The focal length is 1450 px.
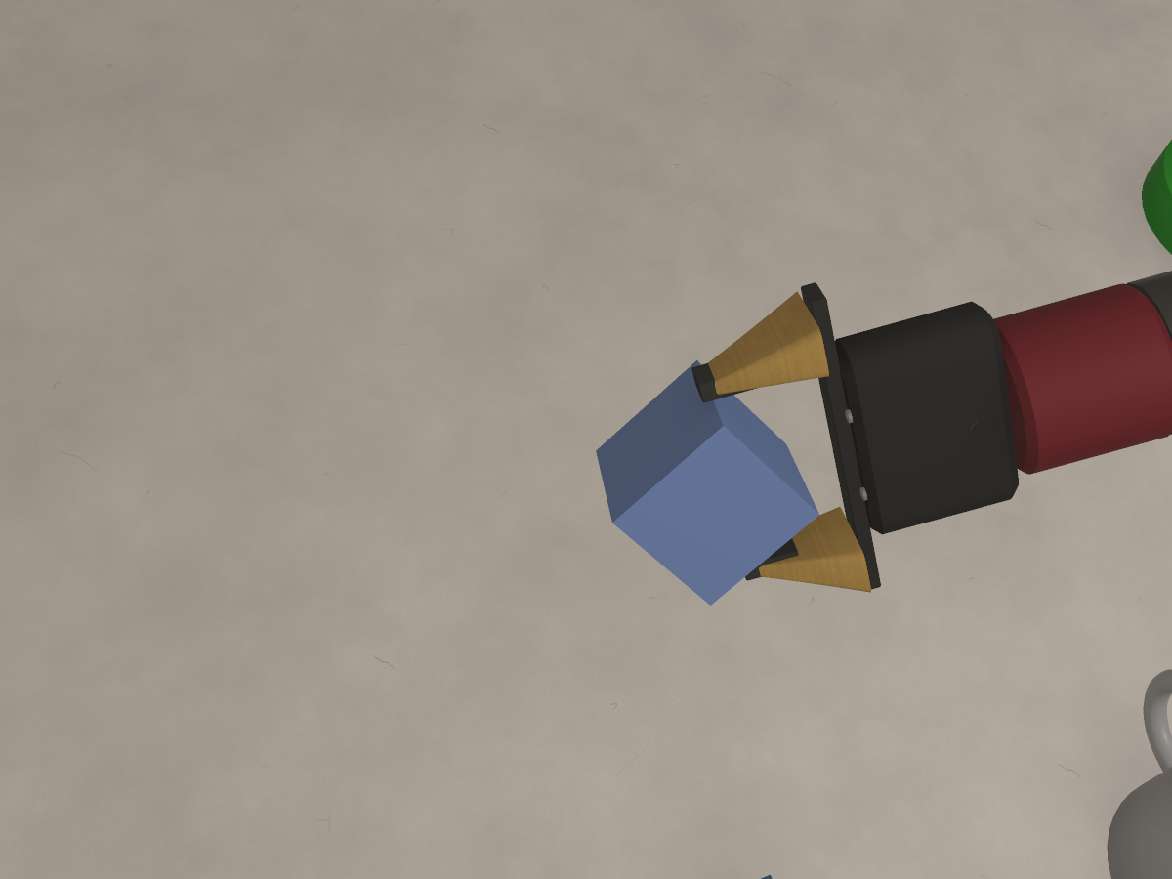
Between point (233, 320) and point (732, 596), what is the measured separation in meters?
0.277

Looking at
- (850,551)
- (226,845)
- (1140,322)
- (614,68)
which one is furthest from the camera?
(614,68)

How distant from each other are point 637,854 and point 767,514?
0.591 ft

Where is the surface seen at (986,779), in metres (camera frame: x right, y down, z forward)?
(0.179, 0.152, 0.648)

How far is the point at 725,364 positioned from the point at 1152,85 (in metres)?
0.493

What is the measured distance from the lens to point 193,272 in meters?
0.726

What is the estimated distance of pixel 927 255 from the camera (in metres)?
0.788

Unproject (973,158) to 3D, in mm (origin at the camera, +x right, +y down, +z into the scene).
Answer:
(220, -159, 825)

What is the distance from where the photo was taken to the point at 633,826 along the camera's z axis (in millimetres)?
619

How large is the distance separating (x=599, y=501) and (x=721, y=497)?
7.16 inches

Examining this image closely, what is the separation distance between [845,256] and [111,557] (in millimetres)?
404

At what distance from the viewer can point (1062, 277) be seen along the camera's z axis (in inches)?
31.16

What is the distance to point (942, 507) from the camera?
0.542m

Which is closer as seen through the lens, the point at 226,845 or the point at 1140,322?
the point at 1140,322

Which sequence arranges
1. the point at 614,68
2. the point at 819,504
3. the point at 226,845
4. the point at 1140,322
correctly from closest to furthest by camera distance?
1. the point at 1140,322
2. the point at 226,845
3. the point at 819,504
4. the point at 614,68

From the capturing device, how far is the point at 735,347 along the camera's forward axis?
524 mm

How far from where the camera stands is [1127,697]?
26.59 inches

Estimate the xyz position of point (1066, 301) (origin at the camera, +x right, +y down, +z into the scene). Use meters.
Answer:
(0.175, -0.050, 0.531)

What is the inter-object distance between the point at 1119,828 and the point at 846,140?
0.396m

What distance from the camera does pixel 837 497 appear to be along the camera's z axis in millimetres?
708

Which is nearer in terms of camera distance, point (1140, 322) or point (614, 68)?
point (1140, 322)

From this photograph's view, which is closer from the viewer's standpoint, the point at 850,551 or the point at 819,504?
the point at 850,551

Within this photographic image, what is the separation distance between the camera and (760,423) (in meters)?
0.557
